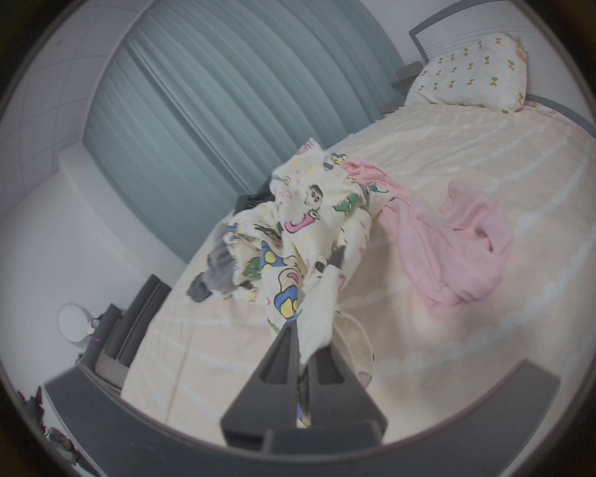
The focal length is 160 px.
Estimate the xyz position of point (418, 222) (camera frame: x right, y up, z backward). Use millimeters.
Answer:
(144, 20, -162)

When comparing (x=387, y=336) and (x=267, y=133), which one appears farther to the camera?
(x=267, y=133)

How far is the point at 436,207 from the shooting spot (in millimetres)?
166

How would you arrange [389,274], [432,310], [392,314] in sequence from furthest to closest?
[389,274], [392,314], [432,310]

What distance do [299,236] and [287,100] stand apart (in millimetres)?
1317

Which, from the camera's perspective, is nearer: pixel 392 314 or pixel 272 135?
pixel 392 314

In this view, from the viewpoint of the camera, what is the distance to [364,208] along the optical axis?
16.7 cm

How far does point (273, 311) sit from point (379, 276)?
0.429 feet

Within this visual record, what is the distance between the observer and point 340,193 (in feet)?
0.620

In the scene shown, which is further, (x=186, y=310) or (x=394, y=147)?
(x=186, y=310)

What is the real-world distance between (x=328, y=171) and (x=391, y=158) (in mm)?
223

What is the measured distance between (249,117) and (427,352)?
4.868ft

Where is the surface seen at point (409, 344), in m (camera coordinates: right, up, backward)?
(0.094, -0.088, -0.103)

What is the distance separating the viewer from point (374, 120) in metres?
1.030

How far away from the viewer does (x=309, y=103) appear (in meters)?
0.971

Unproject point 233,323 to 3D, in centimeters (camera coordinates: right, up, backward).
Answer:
(-11.6, -15.2, -25.7)

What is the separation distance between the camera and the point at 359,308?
0.157m

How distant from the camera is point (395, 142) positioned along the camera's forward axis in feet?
1.272

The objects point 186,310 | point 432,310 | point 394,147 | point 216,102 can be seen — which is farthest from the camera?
point 216,102

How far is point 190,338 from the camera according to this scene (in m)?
0.298

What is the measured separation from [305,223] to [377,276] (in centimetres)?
10.6

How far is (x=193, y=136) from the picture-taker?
3.630 feet

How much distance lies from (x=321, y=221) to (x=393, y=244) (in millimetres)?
110
